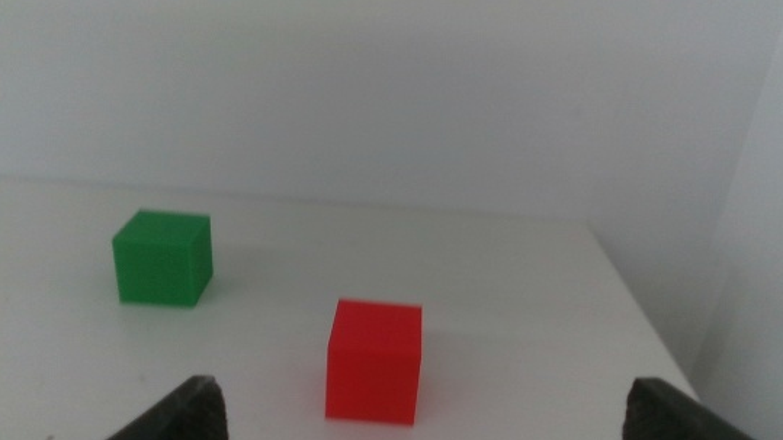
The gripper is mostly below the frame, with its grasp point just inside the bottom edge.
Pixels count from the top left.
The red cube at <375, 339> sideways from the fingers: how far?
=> Just about 2 cm left.
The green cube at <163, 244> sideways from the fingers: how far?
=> Just about 16 cm left.
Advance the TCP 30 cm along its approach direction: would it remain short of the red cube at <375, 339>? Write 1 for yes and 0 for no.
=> 0
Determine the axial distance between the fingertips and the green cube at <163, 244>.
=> 32 cm from the fingertips.
